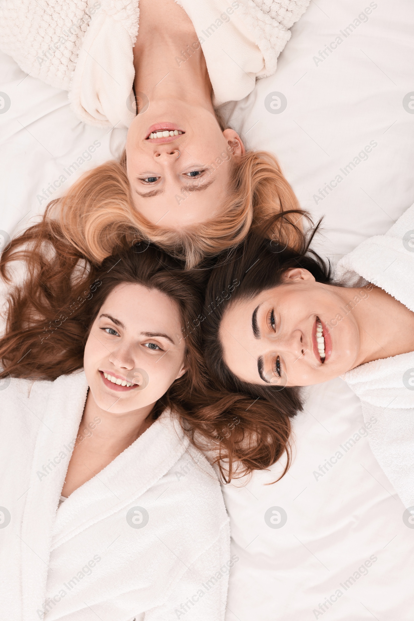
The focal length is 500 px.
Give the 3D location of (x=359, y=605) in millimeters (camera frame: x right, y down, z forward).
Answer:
(646, 1245, 2123)

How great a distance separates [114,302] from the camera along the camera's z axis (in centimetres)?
217

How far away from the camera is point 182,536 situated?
221 cm

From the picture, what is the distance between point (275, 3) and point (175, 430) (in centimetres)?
198

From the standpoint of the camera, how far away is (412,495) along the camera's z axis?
81.0 inches

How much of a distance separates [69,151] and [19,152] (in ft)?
0.77

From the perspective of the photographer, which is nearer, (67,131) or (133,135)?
(133,135)

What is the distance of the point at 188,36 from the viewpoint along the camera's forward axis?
2270 mm

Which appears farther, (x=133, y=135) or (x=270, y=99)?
(x=270, y=99)

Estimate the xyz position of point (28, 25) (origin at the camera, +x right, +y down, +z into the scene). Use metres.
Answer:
(-0.79, -1.26, 2.23)

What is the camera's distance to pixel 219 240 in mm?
2229

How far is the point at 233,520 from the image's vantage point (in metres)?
2.33

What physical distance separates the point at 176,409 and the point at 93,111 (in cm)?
147

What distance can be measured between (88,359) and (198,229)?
72cm

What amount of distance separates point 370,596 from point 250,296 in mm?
1362

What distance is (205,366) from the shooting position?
7.73 ft

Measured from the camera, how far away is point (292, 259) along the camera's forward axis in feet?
7.29

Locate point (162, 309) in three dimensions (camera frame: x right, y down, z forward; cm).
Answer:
(-19, 0, 215)

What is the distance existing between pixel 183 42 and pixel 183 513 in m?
2.11

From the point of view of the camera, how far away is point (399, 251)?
210 centimetres
